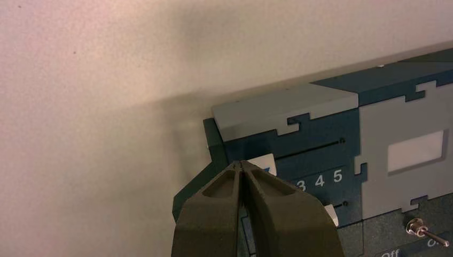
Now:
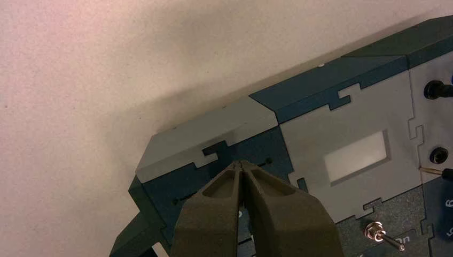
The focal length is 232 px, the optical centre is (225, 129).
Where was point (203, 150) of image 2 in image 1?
[287, 119]
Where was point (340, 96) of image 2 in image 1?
[417, 89]
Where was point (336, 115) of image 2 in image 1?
[409, 108]
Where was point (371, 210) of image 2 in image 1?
[416, 206]
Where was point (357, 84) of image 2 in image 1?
[434, 81]
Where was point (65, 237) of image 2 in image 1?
[98, 198]
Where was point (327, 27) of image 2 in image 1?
[388, 32]
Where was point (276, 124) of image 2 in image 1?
[356, 106]
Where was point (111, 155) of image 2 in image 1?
[164, 120]
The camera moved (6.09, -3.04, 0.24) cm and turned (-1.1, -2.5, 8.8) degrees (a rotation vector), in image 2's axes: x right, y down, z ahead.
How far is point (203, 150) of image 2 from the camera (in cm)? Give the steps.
Match in image 1: (287, 119)
Lens distortion: small
With the camera's turn undone = (287, 119) rotated by (1.1, 2.5, -8.8) degrees = (295, 104)
Disparity in x = 295 − 203 = 92 px
Pixels from centre = 295 − 225 = 70 px
Depth = (focal length × move right − pixels from centre × move ahead) ÷ disparity = (232 × 6.09 − 70 × 0.24) ÷ 92 = (1412.88 − 16.8) ÷ 92 = 1396.08 ÷ 92 = 15.2 cm
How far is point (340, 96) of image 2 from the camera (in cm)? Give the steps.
Match in image 1: (417, 89)
Lens distortion: small
With the camera's turn undone = (417, 89) rotated by (1.1, 2.5, -8.8) degrees = (426, 52)
Disparity in x = 426 − 340 = 86 px
Pixels from centre = 426 − 225 = 201 px
Depth = (focal length × move right − pixels from centre × move ahead) ÷ disparity = (232 × 6.09 − 201 × 0.24) ÷ 86 = (1412.88 − 48.24) ÷ 86 = 1364.64 ÷ 86 = 15.9 cm
